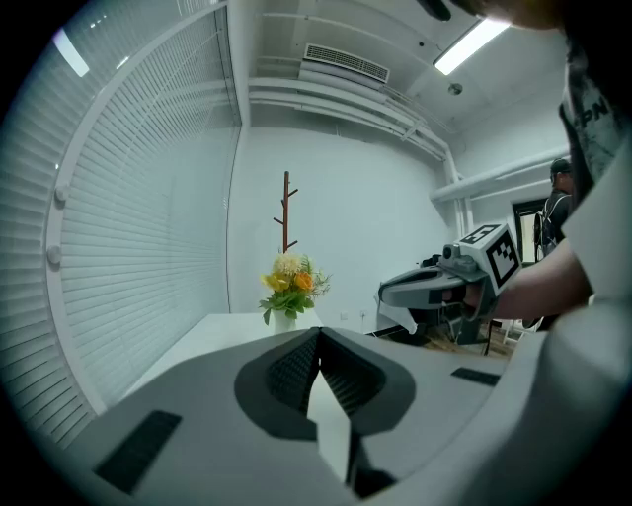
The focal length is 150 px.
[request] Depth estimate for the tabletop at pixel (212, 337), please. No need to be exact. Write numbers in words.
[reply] Fifty-six centimetres
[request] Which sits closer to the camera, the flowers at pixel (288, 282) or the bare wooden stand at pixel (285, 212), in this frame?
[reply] The flowers
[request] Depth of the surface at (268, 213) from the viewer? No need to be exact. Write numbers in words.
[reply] One hundred forty-five centimetres
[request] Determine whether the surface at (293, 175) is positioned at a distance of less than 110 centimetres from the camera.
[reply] No
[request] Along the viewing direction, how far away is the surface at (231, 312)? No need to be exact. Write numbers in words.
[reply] One hundred fourteen centimetres
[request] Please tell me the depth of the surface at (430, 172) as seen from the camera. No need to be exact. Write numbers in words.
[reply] Two hundred ten centimetres
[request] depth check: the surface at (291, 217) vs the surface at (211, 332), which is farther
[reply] The surface at (291, 217)
